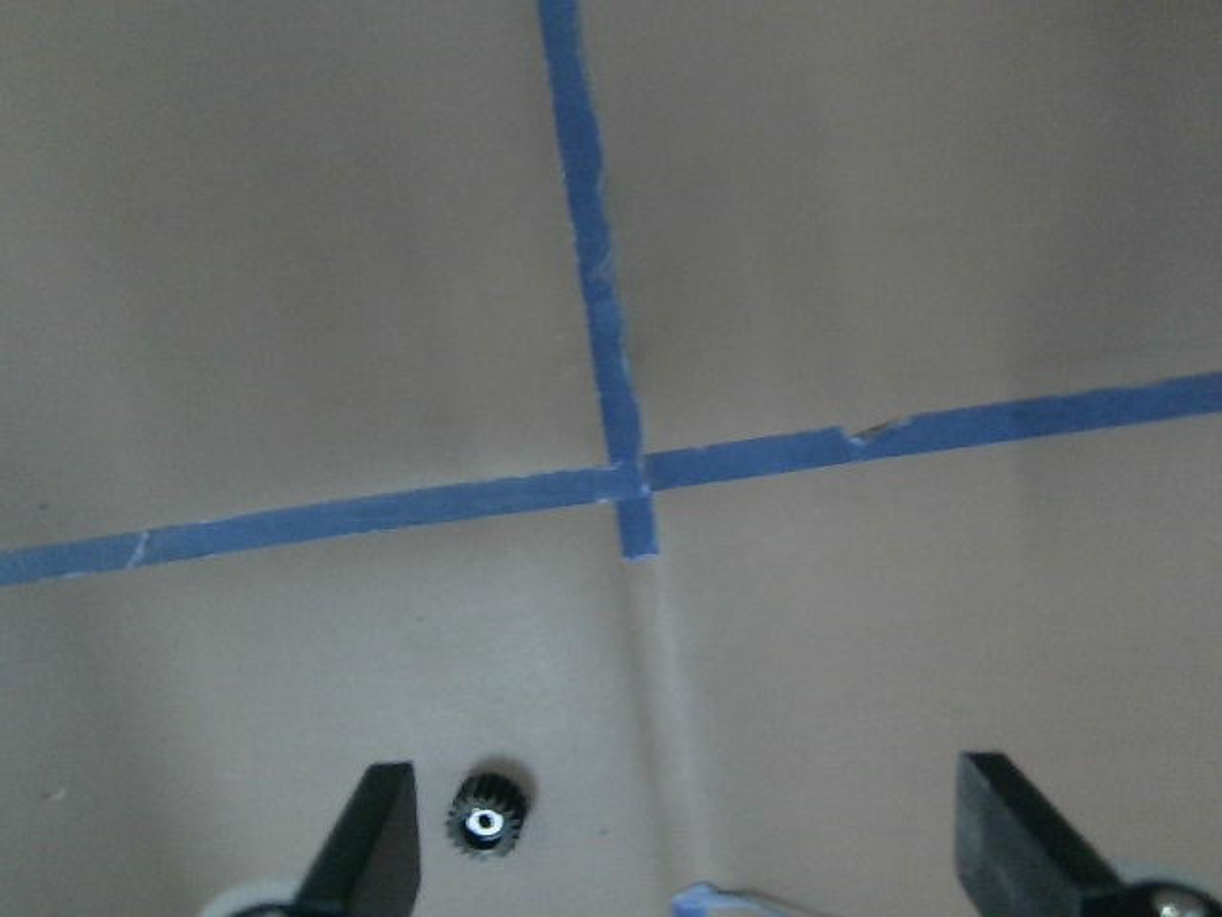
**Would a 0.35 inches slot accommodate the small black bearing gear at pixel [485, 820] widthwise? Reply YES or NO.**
NO

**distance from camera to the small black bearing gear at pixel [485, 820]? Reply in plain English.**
The distance from the camera to the small black bearing gear at pixel [485, 820] is 25.2 centimetres.

